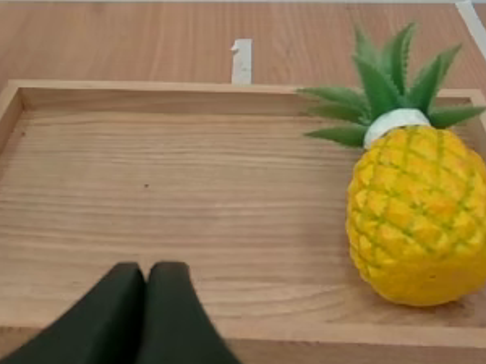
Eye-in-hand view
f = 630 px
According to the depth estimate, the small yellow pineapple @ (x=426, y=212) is two hundred seventeen millimetres from the camera.
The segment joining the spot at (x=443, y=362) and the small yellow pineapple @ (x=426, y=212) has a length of fifty-five millimetres.
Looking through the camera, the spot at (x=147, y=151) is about three hundred twenty-three millimetres away.
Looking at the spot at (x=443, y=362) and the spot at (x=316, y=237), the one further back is the spot at (x=316, y=237).
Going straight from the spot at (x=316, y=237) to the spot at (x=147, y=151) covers one hundred millimetres.
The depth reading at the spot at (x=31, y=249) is two hundred seventy-four millimetres.
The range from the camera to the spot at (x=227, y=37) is four hundred twenty-seven millimetres.
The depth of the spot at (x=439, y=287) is two hundred twenty-nine millimetres.
